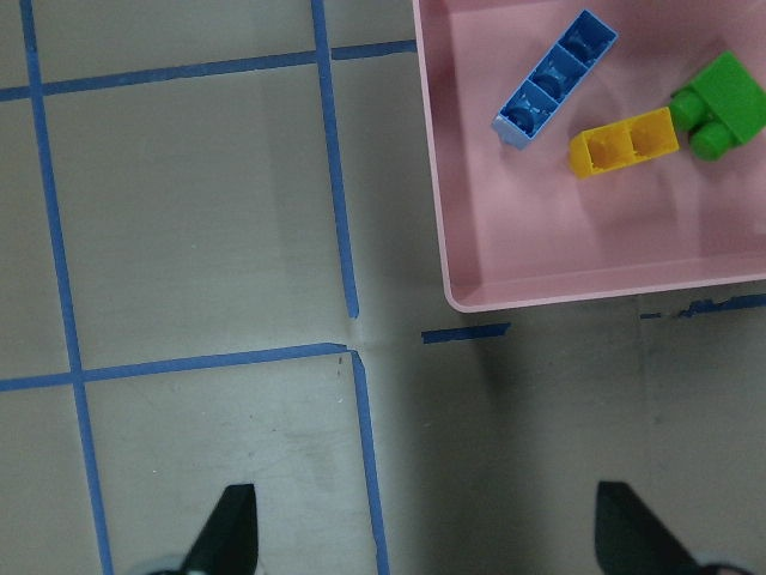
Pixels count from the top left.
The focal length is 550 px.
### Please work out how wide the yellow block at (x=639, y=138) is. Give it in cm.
3.2cm

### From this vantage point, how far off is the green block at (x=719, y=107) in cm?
41.8cm

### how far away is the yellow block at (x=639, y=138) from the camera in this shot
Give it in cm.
41.8cm

